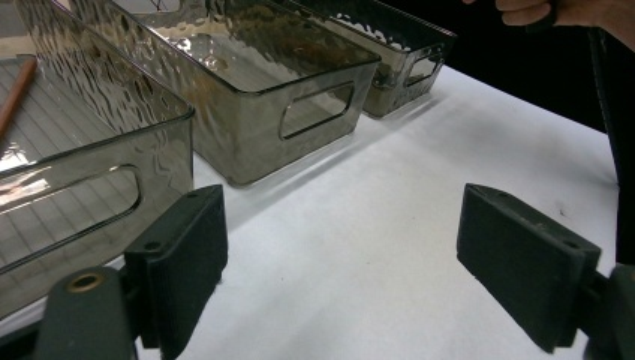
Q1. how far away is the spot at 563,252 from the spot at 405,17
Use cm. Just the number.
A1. 44.3

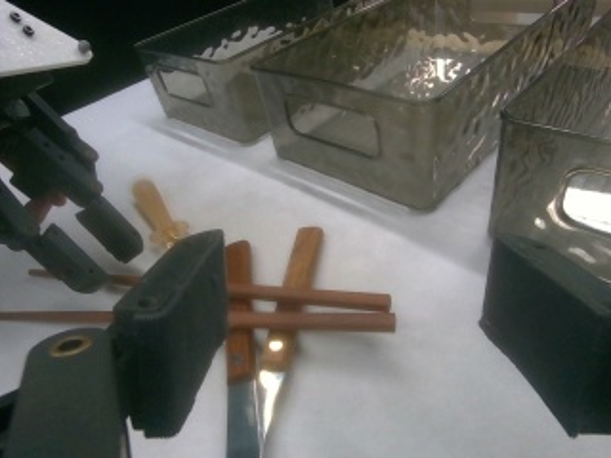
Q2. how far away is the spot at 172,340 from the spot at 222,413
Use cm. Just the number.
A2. 13.7

